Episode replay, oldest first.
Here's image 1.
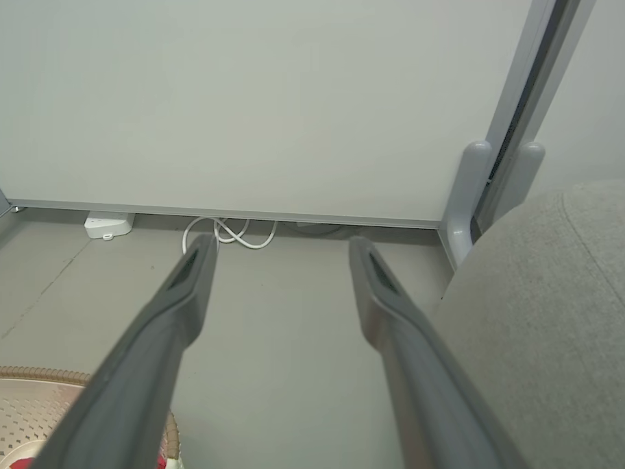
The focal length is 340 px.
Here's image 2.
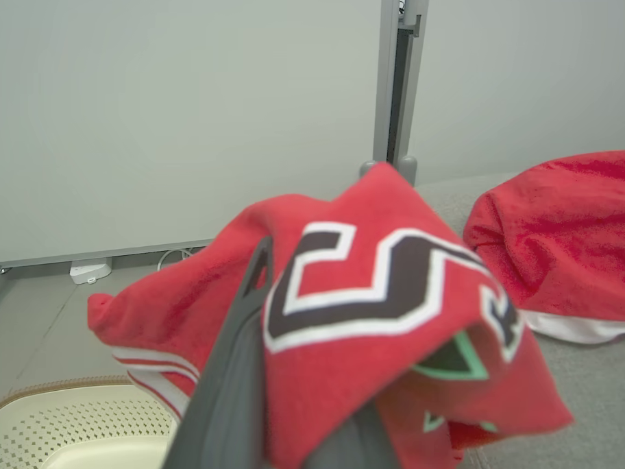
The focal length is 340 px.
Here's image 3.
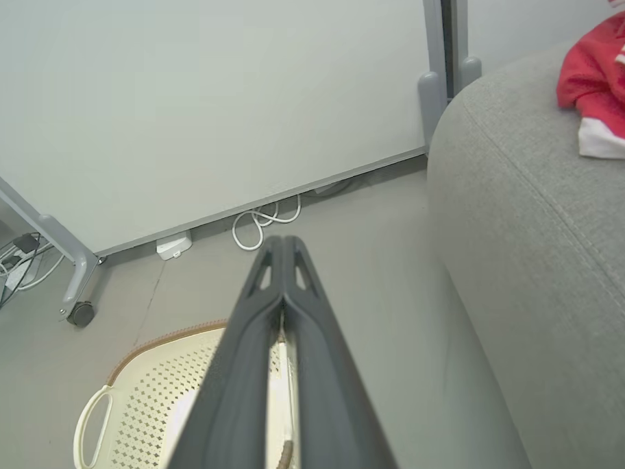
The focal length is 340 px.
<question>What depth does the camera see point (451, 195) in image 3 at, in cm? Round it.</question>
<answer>Approximately 38 centimeters.</answer>
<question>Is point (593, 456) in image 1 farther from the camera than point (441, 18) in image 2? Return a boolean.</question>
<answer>False</answer>
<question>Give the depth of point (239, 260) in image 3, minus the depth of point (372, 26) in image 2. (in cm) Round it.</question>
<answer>25 centimeters.</answer>
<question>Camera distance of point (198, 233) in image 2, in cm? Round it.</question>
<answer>Approximately 77 centimeters.</answer>
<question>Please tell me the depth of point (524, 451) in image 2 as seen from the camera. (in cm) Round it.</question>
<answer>Approximately 20 centimeters.</answer>
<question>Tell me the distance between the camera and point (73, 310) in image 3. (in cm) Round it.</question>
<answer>Approximately 78 centimeters.</answer>
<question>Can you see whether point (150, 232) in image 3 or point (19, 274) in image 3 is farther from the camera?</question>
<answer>Point (19, 274) in image 3.</answer>
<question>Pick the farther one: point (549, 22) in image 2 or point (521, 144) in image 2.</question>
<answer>Point (521, 144) in image 2.</answer>
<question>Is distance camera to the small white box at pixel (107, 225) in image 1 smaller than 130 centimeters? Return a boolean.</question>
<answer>True</answer>
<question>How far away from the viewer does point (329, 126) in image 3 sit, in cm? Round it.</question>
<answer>Approximately 70 centimeters.</answer>
